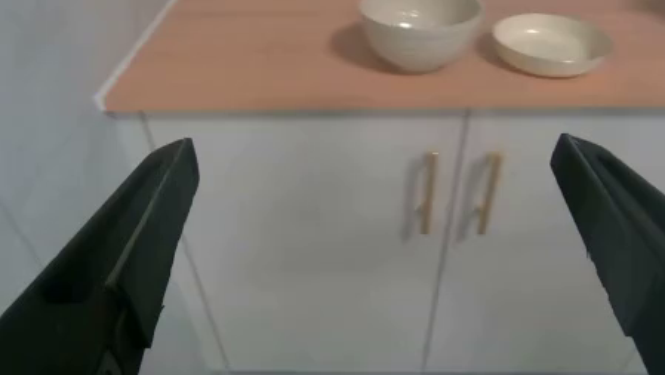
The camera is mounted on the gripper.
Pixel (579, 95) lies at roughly 0.524 m from the camera.
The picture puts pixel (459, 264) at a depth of 0.709 m.
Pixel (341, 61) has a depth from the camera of 0.591 m.
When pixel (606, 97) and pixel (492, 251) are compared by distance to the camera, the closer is pixel (606, 97).
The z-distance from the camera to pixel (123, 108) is 0.513 m.
